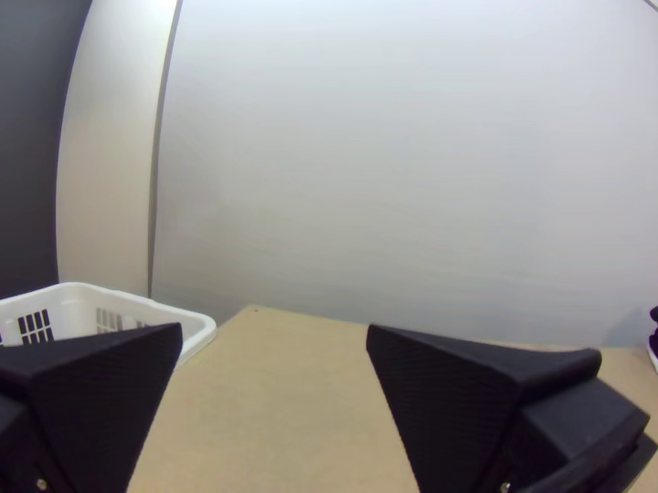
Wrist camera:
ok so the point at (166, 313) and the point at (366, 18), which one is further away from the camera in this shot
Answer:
the point at (366, 18)
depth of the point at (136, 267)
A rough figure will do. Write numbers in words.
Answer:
thirty-one inches
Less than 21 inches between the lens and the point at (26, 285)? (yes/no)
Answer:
no
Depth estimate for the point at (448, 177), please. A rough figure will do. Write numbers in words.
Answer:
twenty-five inches
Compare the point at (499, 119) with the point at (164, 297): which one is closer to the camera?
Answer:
the point at (499, 119)
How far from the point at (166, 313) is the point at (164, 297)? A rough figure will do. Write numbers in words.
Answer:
fifteen inches
